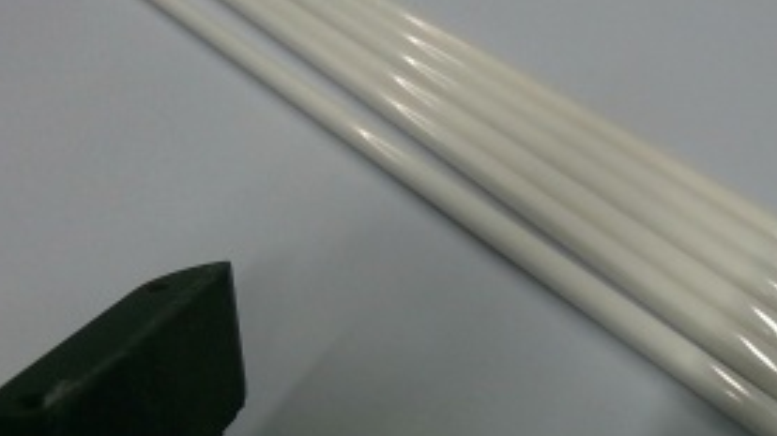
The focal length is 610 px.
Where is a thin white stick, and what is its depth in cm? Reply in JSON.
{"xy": [401, 99], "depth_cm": 14.1}
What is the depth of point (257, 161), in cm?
13.1
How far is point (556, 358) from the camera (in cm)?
11.7
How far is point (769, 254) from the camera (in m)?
0.131
